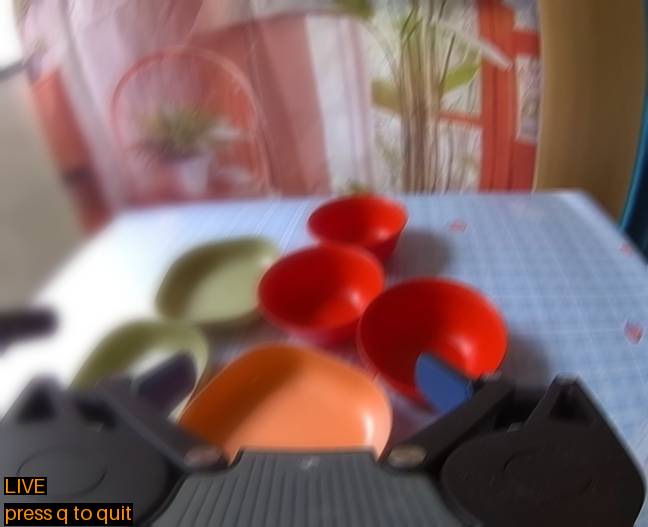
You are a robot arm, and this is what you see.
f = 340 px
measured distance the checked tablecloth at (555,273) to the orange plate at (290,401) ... 338mm
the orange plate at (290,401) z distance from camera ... 281mm
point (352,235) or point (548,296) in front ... point (548,296)
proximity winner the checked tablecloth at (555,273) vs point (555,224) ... the checked tablecloth at (555,273)
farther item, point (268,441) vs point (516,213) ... point (516,213)
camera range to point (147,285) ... 455mm
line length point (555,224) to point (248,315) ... 449mm
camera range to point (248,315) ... 339mm
